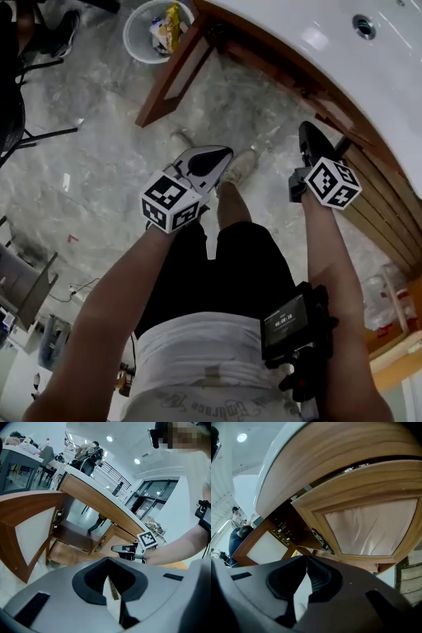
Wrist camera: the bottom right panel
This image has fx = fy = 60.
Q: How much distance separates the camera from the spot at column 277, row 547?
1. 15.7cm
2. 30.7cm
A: 2.
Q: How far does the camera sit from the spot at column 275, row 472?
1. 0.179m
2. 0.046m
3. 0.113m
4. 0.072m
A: 4.
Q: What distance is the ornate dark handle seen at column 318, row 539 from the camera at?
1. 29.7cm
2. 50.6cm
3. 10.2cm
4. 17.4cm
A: 4.
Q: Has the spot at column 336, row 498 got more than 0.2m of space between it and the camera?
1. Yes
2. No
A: 2.
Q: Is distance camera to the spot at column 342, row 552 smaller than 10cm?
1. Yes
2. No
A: 2.
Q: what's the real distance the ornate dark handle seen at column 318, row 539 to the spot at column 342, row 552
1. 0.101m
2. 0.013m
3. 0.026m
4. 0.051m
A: 1.
